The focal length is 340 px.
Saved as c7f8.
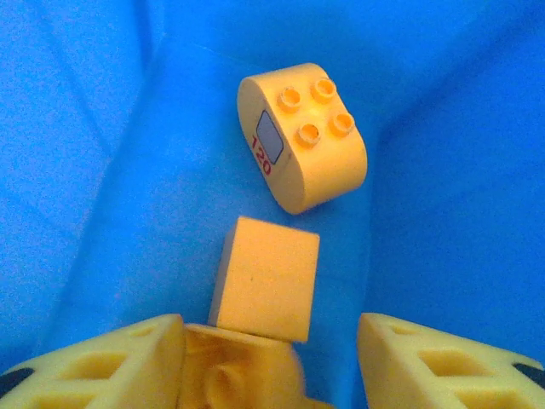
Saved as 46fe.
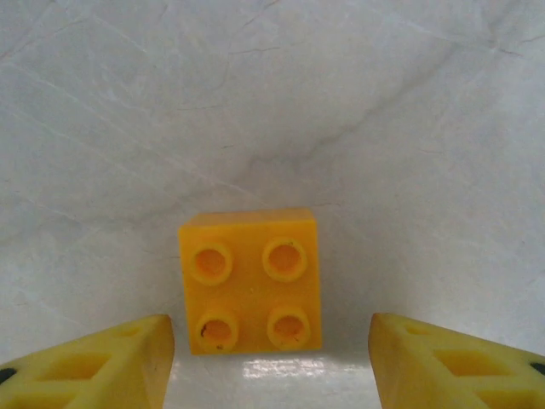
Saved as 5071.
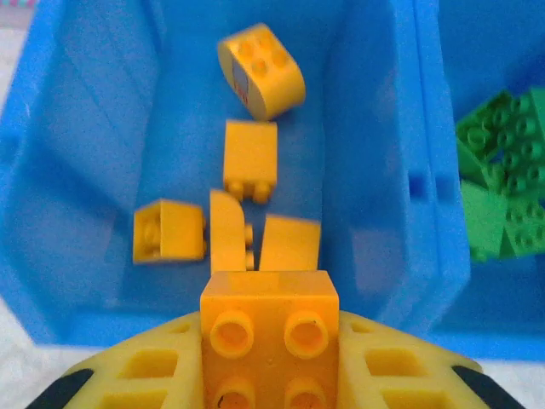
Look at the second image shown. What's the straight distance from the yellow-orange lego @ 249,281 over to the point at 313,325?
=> about 1.8 centimeters
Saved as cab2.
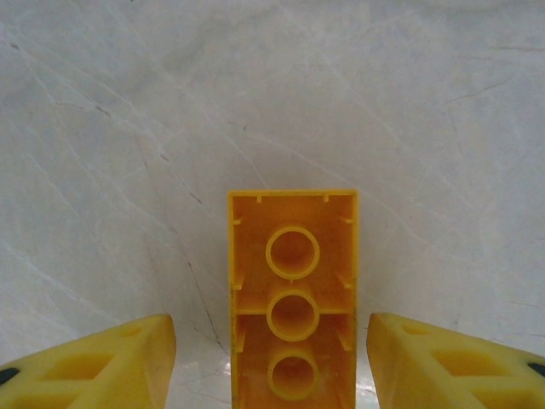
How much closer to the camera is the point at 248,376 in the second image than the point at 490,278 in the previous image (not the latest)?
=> 12.3 centimeters
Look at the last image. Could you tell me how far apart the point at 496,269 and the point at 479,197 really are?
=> about 2.4 centimeters
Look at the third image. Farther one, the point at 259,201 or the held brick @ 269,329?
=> the point at 259,201
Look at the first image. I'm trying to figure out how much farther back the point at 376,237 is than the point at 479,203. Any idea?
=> about 5.2 centimeters
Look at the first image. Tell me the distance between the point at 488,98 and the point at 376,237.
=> about 7.3 centimeters
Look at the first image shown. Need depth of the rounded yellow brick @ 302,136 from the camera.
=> about 12.7 centimeters
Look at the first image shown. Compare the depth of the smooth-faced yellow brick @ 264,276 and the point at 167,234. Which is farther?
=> the point at 167,234
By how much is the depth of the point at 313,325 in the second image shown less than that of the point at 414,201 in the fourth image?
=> 2.6 centimeters
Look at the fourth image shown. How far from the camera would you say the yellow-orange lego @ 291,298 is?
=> about 9.1 centimeters
